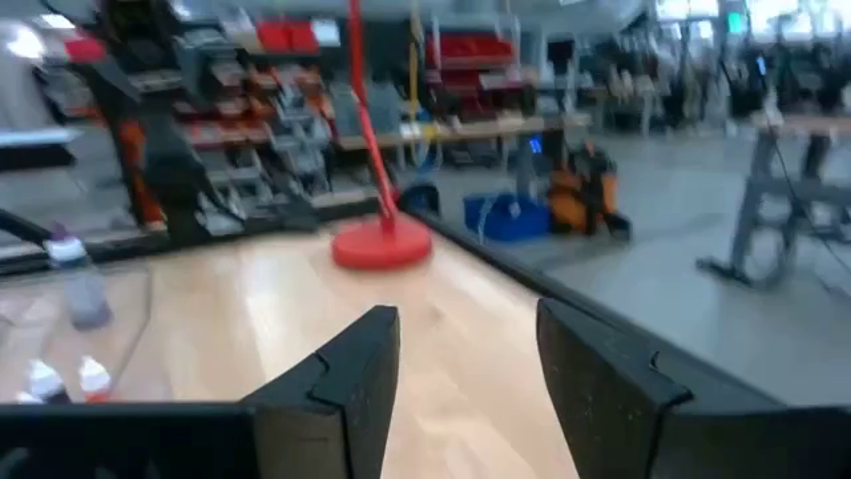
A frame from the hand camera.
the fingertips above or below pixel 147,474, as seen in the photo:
above
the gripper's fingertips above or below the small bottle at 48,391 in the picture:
above
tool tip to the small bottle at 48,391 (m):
0.377
